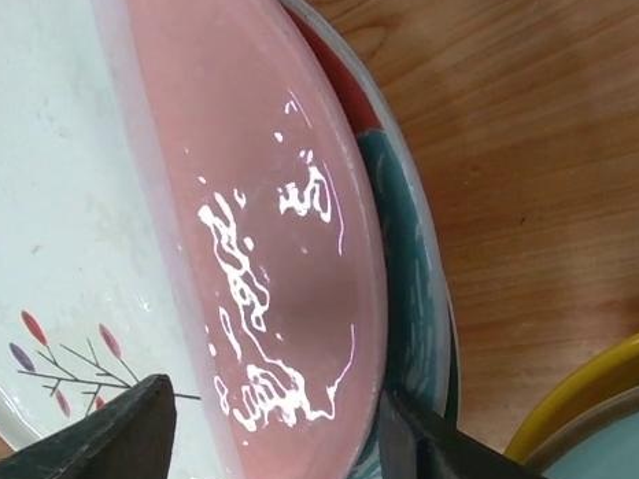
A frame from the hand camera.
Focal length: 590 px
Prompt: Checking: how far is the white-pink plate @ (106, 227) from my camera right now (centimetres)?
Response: Around 17.2 centimeters.

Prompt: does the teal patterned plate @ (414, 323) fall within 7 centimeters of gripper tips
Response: Yep.

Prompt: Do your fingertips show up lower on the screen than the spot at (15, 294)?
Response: Yep.

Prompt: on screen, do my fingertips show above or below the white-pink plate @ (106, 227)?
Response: Below.

